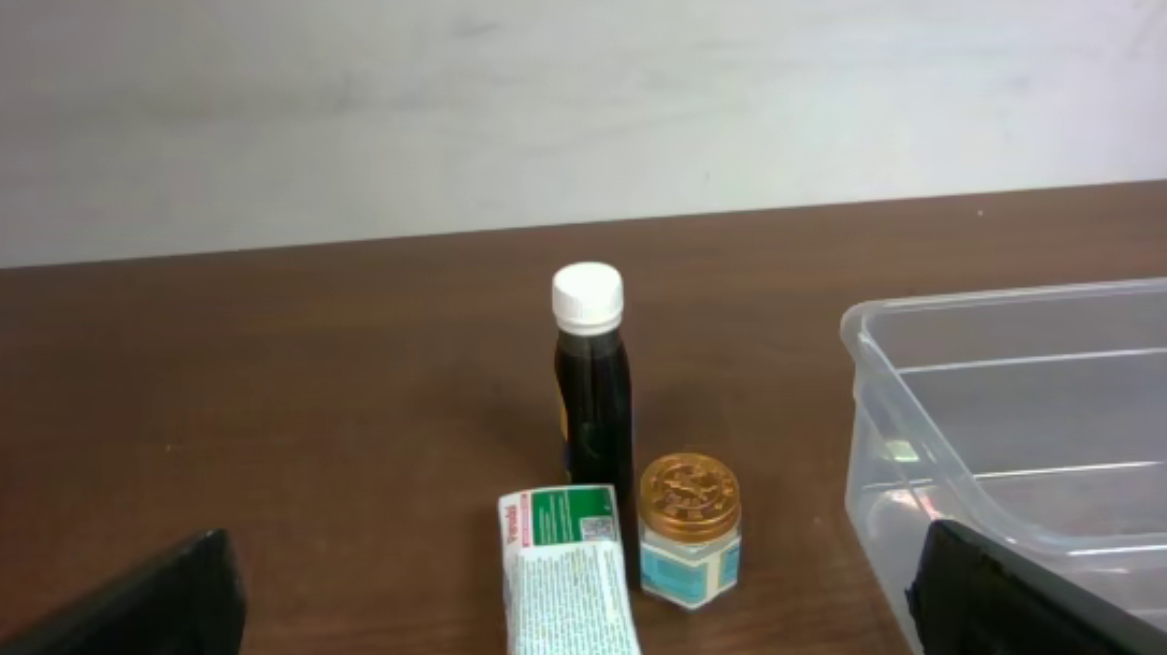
1. The small gold-lidded jar: how long? Round it.
~6 cm
